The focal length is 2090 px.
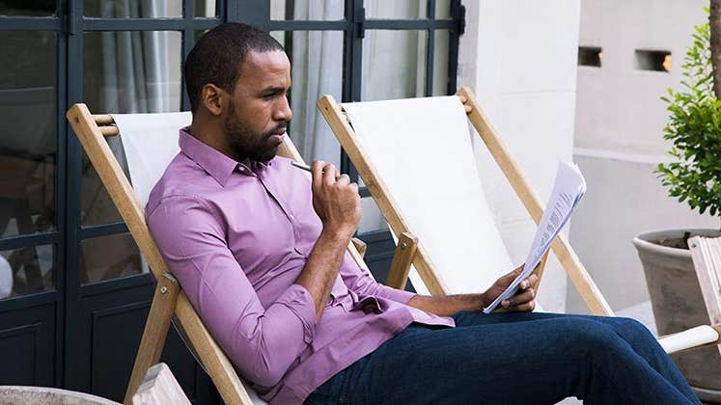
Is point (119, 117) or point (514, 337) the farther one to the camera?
point (119, 117)

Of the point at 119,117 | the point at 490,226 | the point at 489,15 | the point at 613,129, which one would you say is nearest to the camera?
the point at 119,117

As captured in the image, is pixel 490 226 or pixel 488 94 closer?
pixel 490 226

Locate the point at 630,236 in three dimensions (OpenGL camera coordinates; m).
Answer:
(1.76, -0.22, -13.64)

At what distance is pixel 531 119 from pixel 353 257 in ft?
10.5

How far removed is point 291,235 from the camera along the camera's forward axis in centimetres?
487

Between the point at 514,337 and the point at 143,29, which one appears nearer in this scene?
the point at 514,337

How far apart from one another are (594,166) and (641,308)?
369cm

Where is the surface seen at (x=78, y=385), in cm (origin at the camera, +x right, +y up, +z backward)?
(-82, -53, -608)

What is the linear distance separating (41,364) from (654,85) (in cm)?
849

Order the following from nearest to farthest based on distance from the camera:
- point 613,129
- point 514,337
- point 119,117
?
point 514,337 < point 119,117 < point 613,129

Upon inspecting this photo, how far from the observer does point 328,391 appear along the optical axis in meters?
4.56

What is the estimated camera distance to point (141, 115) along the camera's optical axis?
543 cm

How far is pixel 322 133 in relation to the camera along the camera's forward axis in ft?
24.6

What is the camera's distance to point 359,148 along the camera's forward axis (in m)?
6.13

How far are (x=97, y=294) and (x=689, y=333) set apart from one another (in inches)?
67.7

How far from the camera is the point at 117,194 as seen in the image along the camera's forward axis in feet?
16.1

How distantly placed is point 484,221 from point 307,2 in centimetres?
104

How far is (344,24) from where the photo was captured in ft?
24.3

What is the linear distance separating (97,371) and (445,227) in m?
1.18

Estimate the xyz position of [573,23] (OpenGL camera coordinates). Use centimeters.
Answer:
(90, 75, -880)

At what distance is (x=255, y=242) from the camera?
4.70 m

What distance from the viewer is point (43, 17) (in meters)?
5.68
